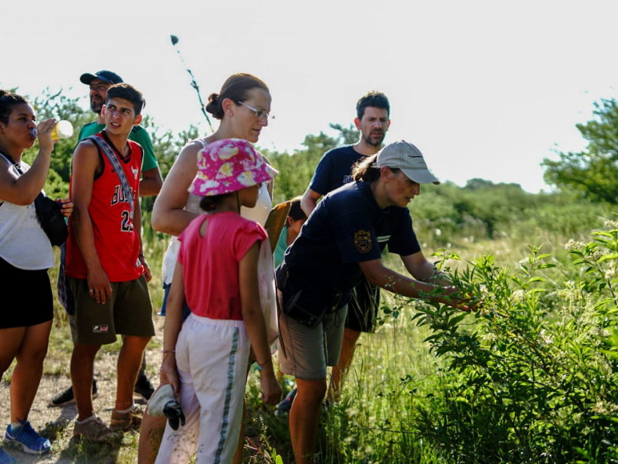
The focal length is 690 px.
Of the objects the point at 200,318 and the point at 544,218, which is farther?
the point at 544,218

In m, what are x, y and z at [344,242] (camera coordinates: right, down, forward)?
(0.18, 0.05, 3.45)

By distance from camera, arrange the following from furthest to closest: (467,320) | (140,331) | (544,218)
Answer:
(544,218), (467,320), (140,331)

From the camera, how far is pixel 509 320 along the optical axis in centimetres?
276

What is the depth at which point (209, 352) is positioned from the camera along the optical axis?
2.88m

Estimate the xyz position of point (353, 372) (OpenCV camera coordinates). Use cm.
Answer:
(30, 92, 456)

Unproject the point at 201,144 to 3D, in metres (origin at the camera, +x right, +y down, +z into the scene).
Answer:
(-0.53, -0.44, 3.46)

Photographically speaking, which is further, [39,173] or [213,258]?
[39,173]

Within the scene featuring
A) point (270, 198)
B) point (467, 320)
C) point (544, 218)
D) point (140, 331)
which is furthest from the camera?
point (544, 218)

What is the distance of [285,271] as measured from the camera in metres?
3.72

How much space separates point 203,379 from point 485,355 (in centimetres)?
116

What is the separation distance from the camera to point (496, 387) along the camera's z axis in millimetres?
2928

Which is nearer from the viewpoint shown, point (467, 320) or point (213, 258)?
point (213, 258)

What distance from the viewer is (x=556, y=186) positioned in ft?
60.0

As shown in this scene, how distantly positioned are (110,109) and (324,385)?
7.13 ft

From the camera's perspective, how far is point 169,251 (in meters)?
3.72

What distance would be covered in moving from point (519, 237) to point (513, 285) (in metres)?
7.01

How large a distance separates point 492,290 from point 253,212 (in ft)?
4.22

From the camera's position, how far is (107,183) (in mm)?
4335

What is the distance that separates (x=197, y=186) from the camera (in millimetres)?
2974

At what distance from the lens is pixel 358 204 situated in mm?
3503

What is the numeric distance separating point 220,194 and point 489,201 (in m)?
28.0

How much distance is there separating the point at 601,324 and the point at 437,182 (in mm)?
1080
